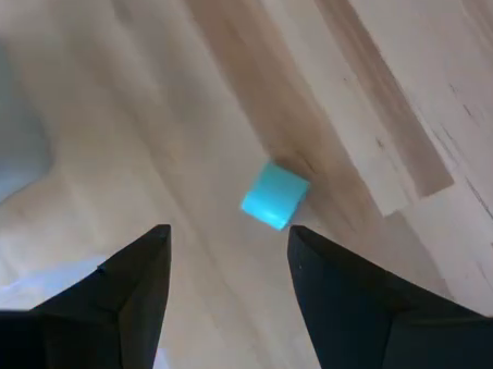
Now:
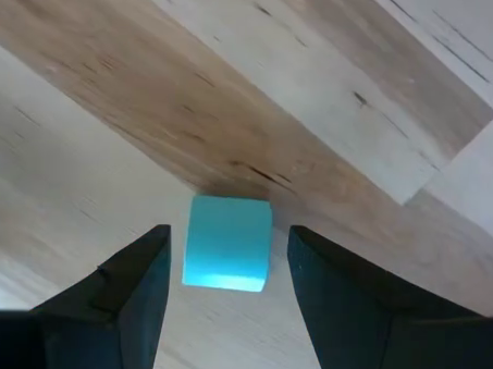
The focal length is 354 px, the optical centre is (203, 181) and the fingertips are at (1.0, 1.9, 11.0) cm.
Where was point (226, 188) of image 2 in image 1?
[288, 165]
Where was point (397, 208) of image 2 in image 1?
[381, 217]
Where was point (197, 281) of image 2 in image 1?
[249, 208]
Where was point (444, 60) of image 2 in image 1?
[433, 141]
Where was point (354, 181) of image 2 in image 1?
[361, 191]
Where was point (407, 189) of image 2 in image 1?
[390, 208]
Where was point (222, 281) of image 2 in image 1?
[263, 214]
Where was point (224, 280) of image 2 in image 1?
[264, 214]
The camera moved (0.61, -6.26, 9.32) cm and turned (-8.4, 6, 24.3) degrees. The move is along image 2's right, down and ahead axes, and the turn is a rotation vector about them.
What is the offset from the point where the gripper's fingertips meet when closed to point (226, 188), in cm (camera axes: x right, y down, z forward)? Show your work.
Same point in image 1: (288, 165)
Lens distortion: small
Without the rotation = (288, 165) rotated by (8.4, -6, -24.3) degrees = (227, 88)
Parallax in y = 88 - 188 = -100 px
Pixels from centre = 88 - 181 = -93 px
Depth = (focal length × move down - pixels from centre × move ahead) / parallax = (354 × (-6.26) - (-93) × 9.32) / (-100) = (-2216.04 - (-866.76)) / (-100) = -1349.28 / (-100) = 13.5 cm
Right of the camera = (x - centre x) × depth / focal length = (226 - 203) × 13.5 / 354 = 0.9 cm
Down from the camera = (y - centre y) × depth / focal length = (188 - 181) × 13.5 / 354 = 0.3 cm
Offset = (right, down, depth) - fingertips = (0.9, 0.3, 13.5) - (1.0, 1.9, 11.0) = (-0.1, -1.6, 2.5) cm
Would closing now pinch that exact spot? no
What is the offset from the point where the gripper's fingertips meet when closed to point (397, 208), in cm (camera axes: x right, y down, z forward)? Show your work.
Same point in image 1: (381, 217)
Lens distortion: small
Without the rotation = (381, 217) rotated by (8.4, -6, -24.3) degrees = (328, 100)
Parallax in y = 100 - 208 = -108 px
Pixels from centre = 100 - 181 = -81 px
Depth = (focal length × move down - pixels from centre × move ahead) / parallax = (354 × (-6.26) - (-81) × 9.32) / (-108) = (-2216.04 - (-754.92)) / (-108) = -1461.12 / (-108) = 13.5 cm
Right of the camera = (x - centre x) × depth / focal length = (397 - 203) × 13.5 / 354 = 7.4 cm
Down from the camera = (y - centre y) × depth / focal length = (208 - 181) × 13.5 / 354 = 1.0 cm
Offset = (right, down, depth) - fingertips = (7.4, 1.0, 13.5) - (1.0, 1.9, 11.0) = (6.4, -0.9, 2.5) cm
Would closing now pinch that exact spot? no
